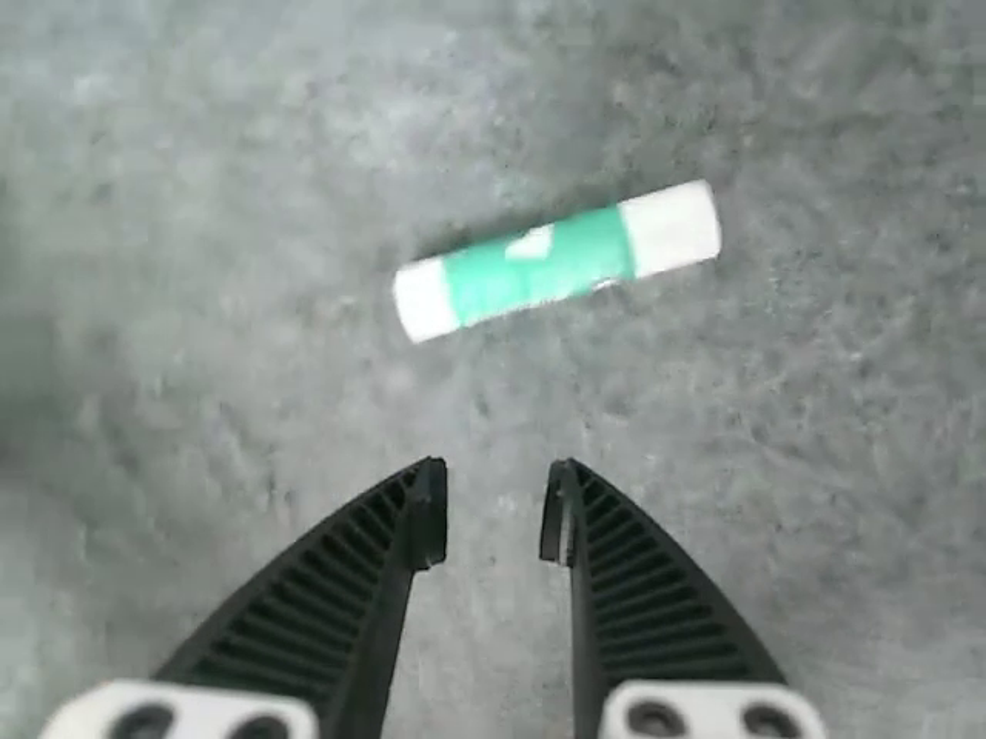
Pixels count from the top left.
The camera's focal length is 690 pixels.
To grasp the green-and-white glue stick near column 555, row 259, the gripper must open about 19 millimetres.
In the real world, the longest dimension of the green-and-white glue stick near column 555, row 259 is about 84 millimetres.
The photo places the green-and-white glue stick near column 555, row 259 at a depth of 174 millimetres.
